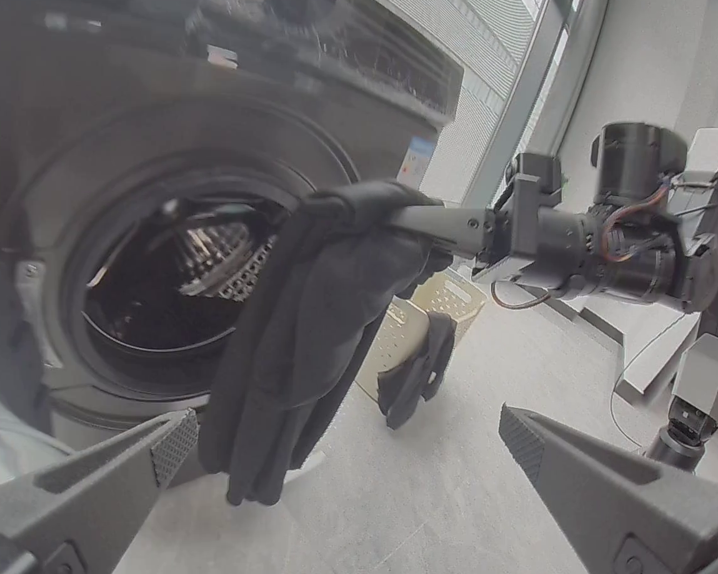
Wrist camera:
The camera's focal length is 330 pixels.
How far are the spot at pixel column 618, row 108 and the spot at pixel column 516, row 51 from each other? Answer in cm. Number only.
83.3
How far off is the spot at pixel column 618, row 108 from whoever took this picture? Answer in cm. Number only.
160.1
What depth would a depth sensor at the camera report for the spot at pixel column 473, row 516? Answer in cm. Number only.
72.0
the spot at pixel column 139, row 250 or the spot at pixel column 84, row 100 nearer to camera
spot at pixel column 84, row 100
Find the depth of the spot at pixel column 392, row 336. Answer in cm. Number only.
85.5
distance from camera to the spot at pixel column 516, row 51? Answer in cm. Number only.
148.4
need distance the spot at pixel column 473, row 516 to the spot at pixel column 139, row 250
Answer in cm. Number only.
96.8
